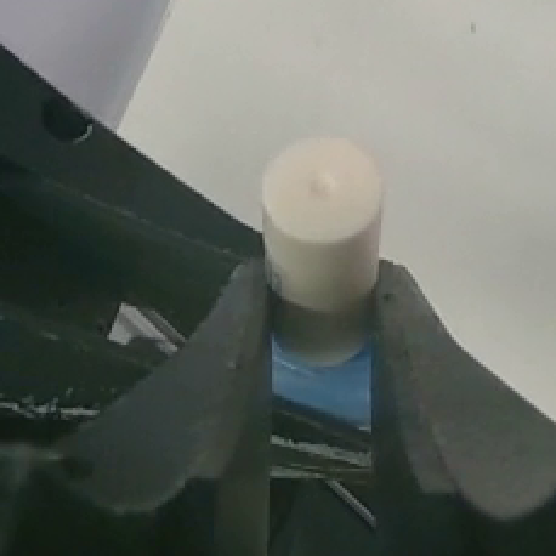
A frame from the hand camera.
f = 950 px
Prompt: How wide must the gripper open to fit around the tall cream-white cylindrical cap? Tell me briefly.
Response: The tall cream-white cylindrical cap: about 14 mm.

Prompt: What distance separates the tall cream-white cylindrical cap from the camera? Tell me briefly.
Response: Around 116 mm.

